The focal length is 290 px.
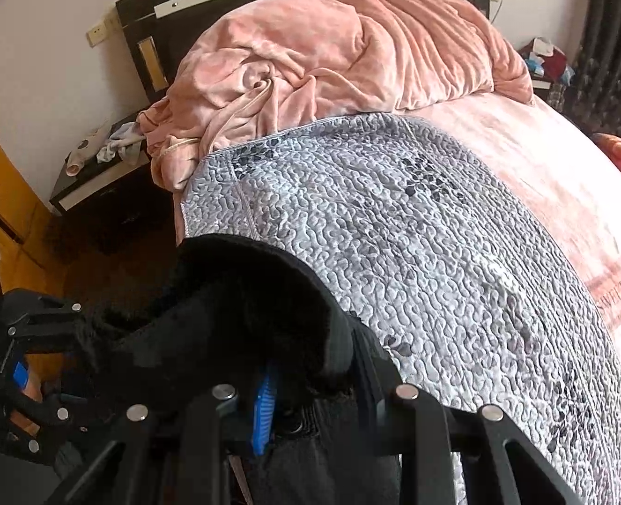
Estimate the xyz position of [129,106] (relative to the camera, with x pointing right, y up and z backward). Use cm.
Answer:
(-82.1, 67.5, -99.3)

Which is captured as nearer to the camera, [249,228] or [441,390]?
[441,390]

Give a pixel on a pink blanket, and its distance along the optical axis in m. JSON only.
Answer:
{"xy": [337, 50], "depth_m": 0.628}

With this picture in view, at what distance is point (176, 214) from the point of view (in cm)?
67.2

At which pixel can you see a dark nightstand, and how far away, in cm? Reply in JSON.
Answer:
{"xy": [98, 181], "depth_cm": 88.8}

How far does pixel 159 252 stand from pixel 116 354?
119.7cm

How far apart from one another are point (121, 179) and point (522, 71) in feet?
5.787

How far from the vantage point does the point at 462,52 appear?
2.418 ft

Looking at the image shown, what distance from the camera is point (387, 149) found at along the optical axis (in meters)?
0.683

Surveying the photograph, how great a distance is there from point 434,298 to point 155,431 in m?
0.483

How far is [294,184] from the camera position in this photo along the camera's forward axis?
2.102 ft

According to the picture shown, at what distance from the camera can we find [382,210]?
0.578 metres

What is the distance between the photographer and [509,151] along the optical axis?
0.690m

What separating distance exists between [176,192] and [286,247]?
357mm

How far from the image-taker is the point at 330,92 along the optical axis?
64.9 cm

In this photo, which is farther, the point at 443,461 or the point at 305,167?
the point at 305,167

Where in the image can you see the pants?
(239, 317)

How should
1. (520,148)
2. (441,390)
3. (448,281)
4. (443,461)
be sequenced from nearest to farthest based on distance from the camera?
(443,461) < (441,390) < (448,281) < (520,148)

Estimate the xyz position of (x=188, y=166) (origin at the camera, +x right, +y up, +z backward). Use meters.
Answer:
(-0.299, 0.213, -0.640)

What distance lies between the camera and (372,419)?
0.066 meters
